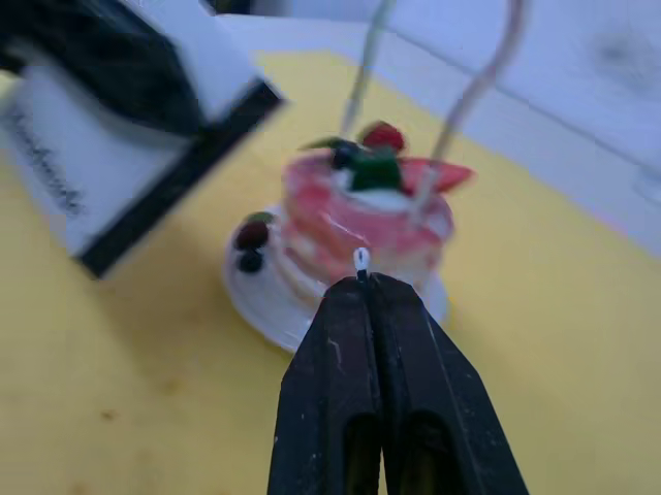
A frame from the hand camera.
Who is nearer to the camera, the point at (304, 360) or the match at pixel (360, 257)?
the point at (304, 360)

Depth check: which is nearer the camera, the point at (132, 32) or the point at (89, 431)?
the point at (132, 32)

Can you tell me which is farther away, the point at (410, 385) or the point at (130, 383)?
the point at (130, 383)

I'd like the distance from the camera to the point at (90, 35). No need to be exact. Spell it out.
one hundred eighteen millimetres

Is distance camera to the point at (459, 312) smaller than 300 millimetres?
yes

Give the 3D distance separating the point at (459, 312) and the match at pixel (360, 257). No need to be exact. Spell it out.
one hundred thirty-five millimetres

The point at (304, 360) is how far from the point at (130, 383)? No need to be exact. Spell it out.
one hundred thirteen millimetres

